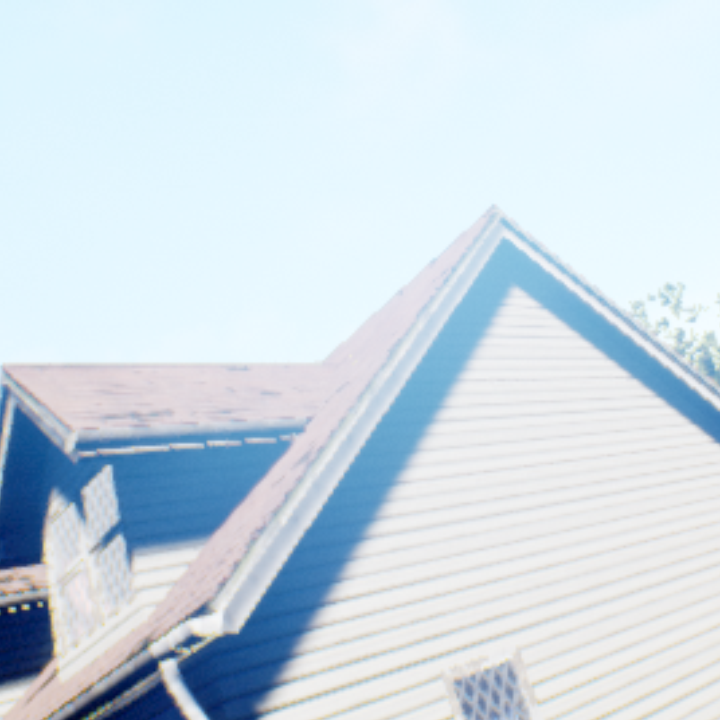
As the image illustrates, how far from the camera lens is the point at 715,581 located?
11.1 m

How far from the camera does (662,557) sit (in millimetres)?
10732

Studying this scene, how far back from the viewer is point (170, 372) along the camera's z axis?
1091cm

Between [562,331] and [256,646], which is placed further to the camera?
[562,331]

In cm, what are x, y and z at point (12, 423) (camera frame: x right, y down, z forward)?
(-367, 58, 1002)

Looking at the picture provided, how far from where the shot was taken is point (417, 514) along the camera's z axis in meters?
8.89

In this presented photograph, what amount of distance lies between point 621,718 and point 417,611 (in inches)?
104

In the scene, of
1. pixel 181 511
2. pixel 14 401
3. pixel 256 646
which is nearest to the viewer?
pixel 256 646

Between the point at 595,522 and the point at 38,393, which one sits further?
the point at 595,522

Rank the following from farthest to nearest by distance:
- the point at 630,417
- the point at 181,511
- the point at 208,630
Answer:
the point at 630,417 > the point at 181,511 > the point at 208,630

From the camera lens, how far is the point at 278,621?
7.54m

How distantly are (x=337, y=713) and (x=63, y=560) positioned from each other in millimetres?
4415

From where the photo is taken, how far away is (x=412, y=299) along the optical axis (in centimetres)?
1122

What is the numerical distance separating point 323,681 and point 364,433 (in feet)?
6.98

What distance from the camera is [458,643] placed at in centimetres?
842

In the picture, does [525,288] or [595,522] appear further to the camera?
[525,288]

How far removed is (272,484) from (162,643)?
6.63 feet

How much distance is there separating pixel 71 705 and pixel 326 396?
13.4ft

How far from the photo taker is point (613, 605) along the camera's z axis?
387 inches

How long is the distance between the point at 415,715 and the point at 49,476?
16.8 feet

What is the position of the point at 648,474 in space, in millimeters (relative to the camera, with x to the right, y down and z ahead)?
(3921, 1476, 11429)

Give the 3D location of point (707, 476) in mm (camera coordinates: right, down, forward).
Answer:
(5071, 1636, 12211)

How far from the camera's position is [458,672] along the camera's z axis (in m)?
8.26
